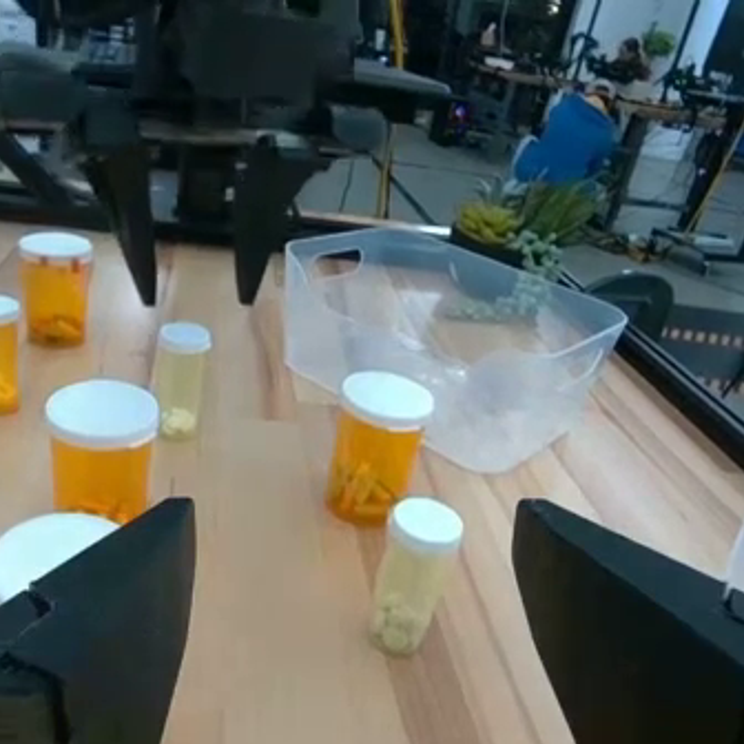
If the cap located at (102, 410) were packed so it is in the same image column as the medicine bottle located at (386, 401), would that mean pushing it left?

no

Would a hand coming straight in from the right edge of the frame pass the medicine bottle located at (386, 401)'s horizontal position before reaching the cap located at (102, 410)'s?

yes

